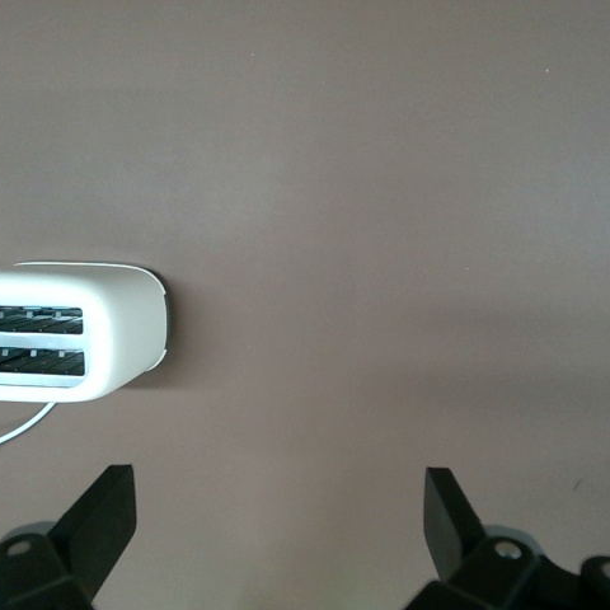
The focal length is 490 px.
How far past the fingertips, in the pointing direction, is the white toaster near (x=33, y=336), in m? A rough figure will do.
approximately 0.33m

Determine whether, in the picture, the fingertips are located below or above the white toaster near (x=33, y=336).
below

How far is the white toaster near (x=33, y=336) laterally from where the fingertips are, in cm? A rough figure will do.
left 27cm

